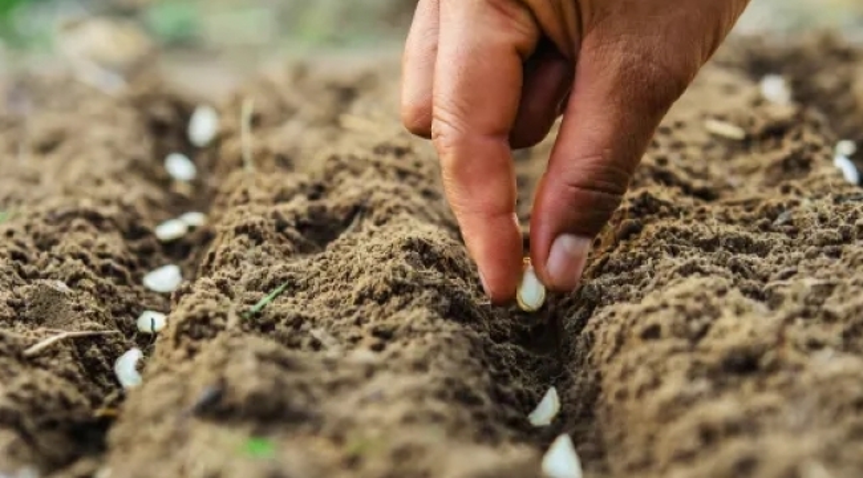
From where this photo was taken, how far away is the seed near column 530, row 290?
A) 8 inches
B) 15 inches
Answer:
B) 15 inches
